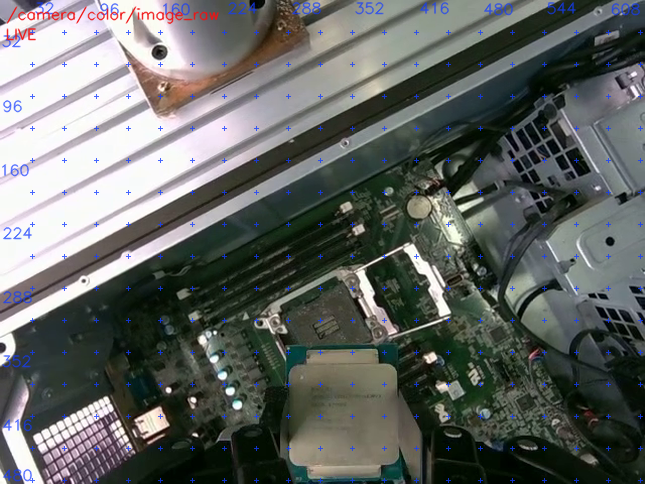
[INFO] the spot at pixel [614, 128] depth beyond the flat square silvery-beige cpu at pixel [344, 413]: 9.9 cm
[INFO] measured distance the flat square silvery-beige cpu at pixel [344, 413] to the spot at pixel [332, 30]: 33.1 cm
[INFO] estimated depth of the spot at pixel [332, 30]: 35.9 cm
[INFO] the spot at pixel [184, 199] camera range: 18.8 cm
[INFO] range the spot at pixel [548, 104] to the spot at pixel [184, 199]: 24.2 cm
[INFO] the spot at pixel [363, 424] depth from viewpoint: 15.2 cm
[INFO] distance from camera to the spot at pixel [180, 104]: 35.8 cm
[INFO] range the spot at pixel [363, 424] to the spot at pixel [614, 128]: 24.3 cm
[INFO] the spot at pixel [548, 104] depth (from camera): 26.6 cm
